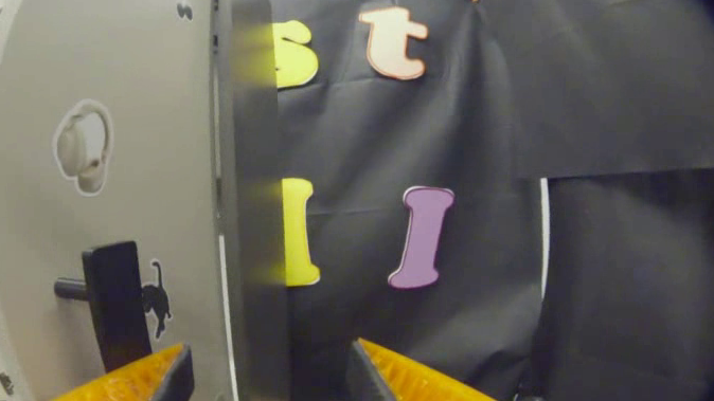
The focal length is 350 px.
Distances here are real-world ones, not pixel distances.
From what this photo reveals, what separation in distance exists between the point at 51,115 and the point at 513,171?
35.51 inches

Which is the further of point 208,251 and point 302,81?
point 302,81

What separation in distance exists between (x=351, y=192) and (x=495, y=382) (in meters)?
0.768

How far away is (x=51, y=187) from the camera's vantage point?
0.095 m

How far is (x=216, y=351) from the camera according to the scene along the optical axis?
252 mm

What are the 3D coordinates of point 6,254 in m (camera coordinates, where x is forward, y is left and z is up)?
(0.068, 0.118, -0.020)

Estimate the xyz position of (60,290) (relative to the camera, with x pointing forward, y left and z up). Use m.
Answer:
(0.093, 0.116, -0.041)

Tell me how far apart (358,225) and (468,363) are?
55.5 centimetres

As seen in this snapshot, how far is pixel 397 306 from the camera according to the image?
82.3cm

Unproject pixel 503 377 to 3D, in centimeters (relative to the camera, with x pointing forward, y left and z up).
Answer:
(81.5, -48.1, -56.2)

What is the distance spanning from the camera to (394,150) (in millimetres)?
811

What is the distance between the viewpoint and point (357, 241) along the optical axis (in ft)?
2.656

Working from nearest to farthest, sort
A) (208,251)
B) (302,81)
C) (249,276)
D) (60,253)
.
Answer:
(60,253) → (208,251) → (249,276) → (302,81)

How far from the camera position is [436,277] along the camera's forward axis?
824 mm

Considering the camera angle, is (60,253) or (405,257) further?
(405,257)

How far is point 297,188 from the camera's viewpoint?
2.601 ft

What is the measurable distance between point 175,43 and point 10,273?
8.52 inches

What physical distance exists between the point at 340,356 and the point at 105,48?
0.897m

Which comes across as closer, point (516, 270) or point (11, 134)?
point (11, 134)

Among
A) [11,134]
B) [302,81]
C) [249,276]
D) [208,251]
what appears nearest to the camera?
[11,134]

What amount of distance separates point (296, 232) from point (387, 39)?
615 millimetres

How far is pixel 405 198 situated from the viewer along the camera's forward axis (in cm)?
81.4

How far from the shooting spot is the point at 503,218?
0.820 meters
